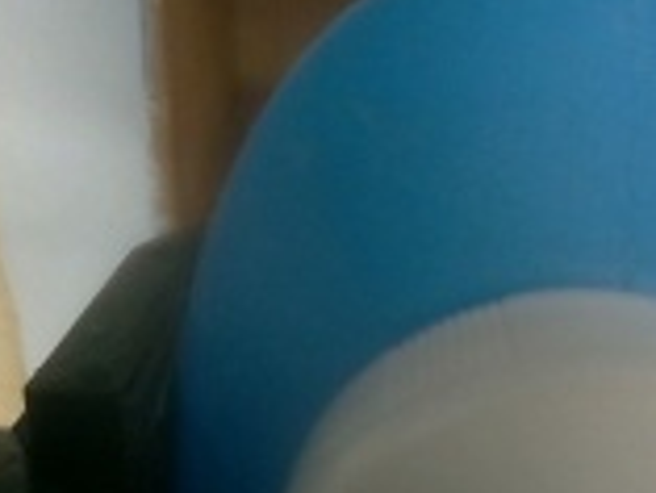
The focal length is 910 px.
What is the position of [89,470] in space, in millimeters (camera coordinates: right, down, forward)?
(-22, 21, 87)

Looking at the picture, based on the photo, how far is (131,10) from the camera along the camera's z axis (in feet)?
1.525

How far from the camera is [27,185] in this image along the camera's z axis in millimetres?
494

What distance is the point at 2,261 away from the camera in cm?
50.8

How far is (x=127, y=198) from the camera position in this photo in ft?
1.601

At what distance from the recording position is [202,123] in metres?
0.369

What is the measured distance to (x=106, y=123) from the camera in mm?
480

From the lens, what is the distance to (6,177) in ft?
1.621

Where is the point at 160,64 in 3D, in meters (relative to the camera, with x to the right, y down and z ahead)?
(-0.055, -0.061, 0.305)

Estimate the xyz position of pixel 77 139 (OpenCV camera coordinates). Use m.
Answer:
(-0.131, -0.056, 0.484)

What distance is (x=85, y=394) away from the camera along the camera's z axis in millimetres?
86

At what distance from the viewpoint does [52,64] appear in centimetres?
47.6
